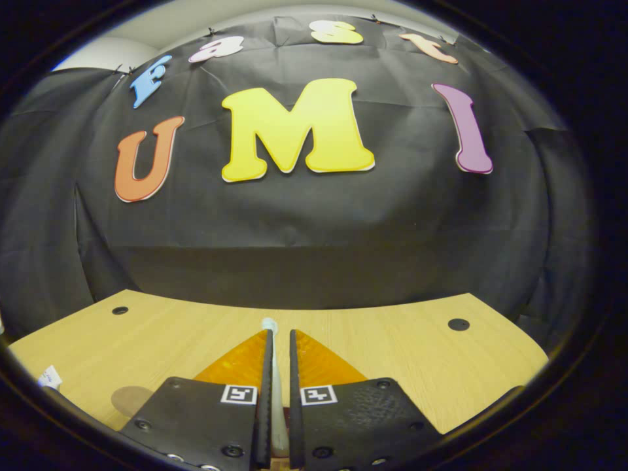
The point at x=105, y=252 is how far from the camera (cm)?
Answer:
46.5 centimetres
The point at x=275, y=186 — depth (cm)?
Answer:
45.3 centimetres
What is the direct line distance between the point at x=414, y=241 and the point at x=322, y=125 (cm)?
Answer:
36.6 centimetres
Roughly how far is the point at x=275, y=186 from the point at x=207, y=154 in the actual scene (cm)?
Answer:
21.6 centimetres
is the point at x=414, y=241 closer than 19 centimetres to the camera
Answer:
no
